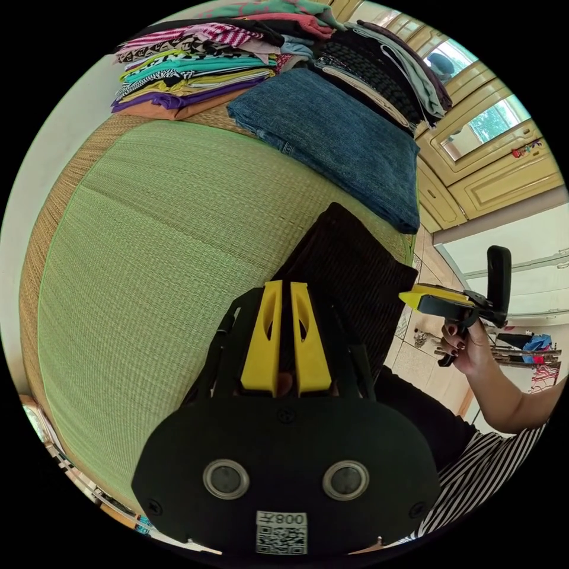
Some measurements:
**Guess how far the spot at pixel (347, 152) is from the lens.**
Somewhere near 0.24 meters.

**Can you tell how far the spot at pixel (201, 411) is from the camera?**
About 0.05 meters from the camera.

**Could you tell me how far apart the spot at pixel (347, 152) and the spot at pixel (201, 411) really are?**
roughly 0.39 meters

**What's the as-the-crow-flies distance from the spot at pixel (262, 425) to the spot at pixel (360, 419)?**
Just about 0.03 meters.

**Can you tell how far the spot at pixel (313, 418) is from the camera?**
That's 0.05 meters.

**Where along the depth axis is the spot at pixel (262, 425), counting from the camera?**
That's 0.05 meters.

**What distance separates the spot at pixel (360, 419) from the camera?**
That's 0.05 meters.

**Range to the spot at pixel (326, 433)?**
I'd estimate 0.04 meters.

